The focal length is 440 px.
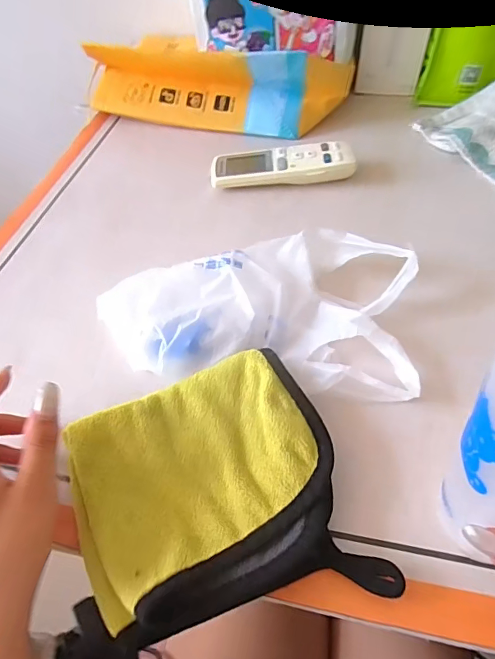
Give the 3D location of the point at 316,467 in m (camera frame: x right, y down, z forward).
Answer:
(0.041, 0.081, 0.259)

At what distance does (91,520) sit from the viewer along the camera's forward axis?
0.829ft

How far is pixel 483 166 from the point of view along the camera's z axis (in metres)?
0.47

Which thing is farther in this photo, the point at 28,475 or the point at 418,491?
the point at 418,491

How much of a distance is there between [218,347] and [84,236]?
0.702 ft

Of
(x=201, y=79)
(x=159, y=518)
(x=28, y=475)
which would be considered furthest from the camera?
(x=201, y=79)

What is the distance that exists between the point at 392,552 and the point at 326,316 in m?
0.17

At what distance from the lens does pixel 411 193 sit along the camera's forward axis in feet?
1.49

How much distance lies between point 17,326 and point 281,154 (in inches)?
12.36

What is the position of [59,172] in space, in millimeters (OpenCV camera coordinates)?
(-219, -183, 515)

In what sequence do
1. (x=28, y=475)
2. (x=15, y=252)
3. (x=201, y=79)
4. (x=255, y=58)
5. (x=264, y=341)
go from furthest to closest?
(x=201, y=79) → (x=255, y=58) → (x=15, y=252) → (x=264, y=341) → (x=28, y=475)

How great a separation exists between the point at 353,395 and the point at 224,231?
22.6cm

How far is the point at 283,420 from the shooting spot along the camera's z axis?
0.892 ft

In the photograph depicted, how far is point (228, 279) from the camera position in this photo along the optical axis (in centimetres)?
35.0

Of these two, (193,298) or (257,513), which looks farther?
(193,298)

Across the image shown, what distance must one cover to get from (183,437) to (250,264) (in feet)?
0.48

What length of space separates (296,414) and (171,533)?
101mm

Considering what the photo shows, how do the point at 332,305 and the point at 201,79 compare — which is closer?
the point at 332,305

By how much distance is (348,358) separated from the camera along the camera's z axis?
0.33m

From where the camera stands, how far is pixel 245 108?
0.54 m

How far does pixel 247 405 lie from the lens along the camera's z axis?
295mm

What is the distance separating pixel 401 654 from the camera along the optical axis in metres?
0.41

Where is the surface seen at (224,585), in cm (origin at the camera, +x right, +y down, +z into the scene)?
(-1.2, 13.0, 22.4)
